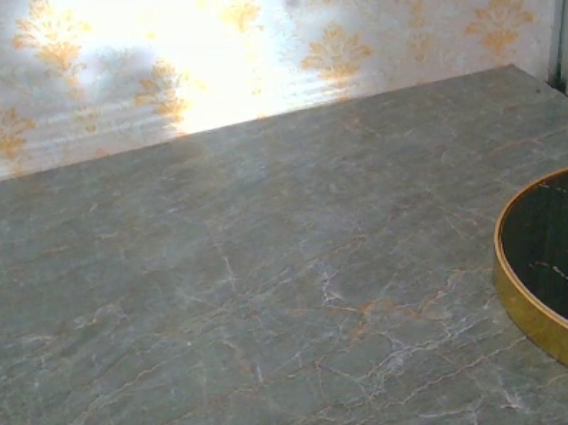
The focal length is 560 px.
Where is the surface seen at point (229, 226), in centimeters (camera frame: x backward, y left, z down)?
(-35.2, 3.4, 0.9)

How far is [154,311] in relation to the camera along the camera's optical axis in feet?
0.96

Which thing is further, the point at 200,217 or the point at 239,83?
the point at 239,83

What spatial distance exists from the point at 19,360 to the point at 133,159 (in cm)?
21.8

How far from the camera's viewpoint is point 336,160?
15.69 inches

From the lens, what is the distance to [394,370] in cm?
22.9

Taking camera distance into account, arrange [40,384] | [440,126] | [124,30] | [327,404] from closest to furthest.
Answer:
1. [327,404]
2. [40,384]
3. [440,126]
4. [124,30]

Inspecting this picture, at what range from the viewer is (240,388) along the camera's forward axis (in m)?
0.24

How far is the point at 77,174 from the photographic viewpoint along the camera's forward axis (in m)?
0.46

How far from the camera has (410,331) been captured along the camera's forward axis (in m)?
0.25

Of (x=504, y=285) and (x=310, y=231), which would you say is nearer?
(x=504, y=285)

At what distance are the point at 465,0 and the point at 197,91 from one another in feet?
0.77

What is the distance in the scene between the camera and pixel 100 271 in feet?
1.10

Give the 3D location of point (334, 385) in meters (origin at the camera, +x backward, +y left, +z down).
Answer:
(-0.229, -0.021, 0.073)

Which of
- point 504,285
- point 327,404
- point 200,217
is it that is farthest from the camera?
point 200,217

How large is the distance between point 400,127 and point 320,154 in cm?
6.7

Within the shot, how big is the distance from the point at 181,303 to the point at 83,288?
6.7 cm

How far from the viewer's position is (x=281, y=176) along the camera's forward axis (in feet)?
1.29

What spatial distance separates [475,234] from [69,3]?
342 millimetres

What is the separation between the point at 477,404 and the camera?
0.21 meters

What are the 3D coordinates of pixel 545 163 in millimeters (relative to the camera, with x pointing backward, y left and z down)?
(-344, -166, -31)

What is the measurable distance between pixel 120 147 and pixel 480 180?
30.4 cm

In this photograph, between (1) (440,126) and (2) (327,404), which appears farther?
(1) (440,126)
